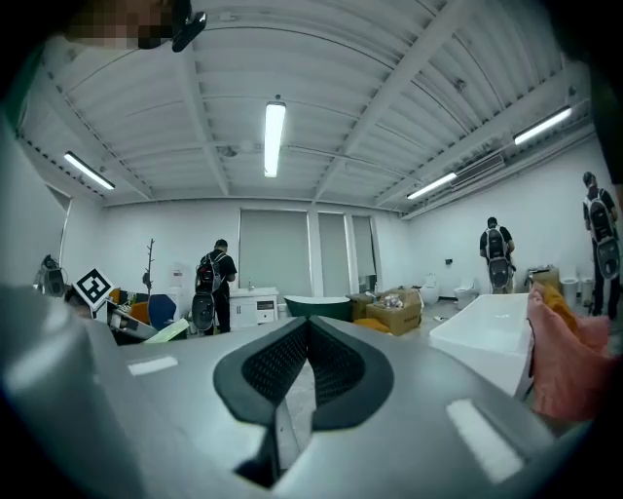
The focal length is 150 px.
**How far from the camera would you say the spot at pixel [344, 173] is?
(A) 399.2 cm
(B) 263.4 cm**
(B)

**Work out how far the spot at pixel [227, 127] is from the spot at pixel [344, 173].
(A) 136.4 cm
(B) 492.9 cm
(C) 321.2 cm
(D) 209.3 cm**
(D)

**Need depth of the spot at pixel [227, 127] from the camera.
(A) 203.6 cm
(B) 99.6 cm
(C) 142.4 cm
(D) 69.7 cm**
(C)

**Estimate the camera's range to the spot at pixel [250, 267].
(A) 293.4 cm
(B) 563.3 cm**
(A)

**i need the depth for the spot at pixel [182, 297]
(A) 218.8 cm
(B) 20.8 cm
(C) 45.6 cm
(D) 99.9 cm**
(A)

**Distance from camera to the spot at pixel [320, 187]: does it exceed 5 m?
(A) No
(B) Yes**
(A)

